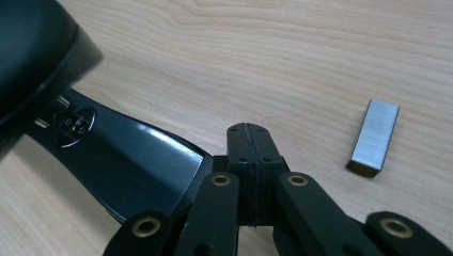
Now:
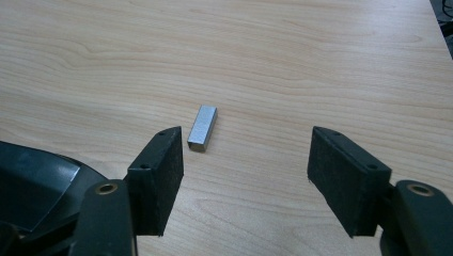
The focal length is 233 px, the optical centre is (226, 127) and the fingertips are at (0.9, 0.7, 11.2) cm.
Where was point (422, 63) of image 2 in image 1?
out of view
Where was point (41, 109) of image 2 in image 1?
[144, 76]
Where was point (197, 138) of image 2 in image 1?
[368, 156]
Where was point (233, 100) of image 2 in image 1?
[419, 96]
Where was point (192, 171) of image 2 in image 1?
[354, 208]
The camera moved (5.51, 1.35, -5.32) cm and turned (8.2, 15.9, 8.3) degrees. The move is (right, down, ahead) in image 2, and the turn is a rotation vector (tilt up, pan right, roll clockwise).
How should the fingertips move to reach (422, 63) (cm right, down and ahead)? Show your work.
In image 1: out of view, so can't triangulate
Depth ≈ 21.3 cm
Right of the camera ≈ 18.2 cm
Down from the camera ≈ -5.9 cm
From the fingertips = (right, down, depth) − fingertips = (18.2, -5.9, 21.3) − (0.9, 0.7, 11.2) = (17.3, -6.6, 10.1) cm
Between the fingers? no
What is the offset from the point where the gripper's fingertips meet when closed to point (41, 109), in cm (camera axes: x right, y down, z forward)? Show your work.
In image 1: (144, 76)
Lens distortion: small, but the parallax is too slight for a reliable depth
Depth ≈ 20.2 cm
Right of the camera ≈ -16.2 cm
Down from the camera ≈ -1.6 cm
From the fingertips = (right, down, depth) − fingertips = (-16.2, -1.6, 20.2) − (0.9, 0.7, 11.2) = (-17.1, -2.3, 9.0) cm
Between the fingers? no
